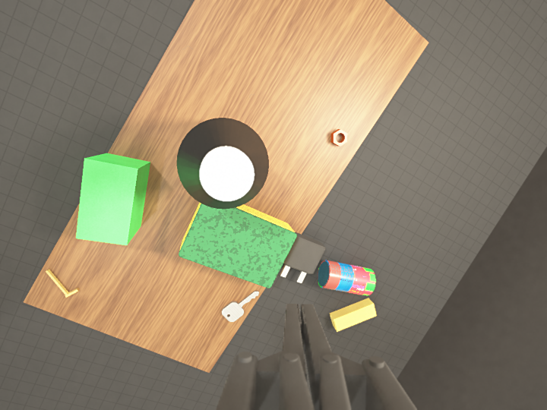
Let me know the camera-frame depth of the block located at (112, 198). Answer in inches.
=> About 10.2 in.
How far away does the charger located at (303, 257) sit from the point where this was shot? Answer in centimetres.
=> 34.4 cm, roughly.
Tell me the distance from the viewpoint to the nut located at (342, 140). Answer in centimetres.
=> It's 33.9 cm away.
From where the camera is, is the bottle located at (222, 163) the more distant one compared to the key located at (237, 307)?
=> no
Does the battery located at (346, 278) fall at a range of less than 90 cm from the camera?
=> yes
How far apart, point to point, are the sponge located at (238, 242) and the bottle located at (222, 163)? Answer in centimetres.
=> 15.3 cm or so.
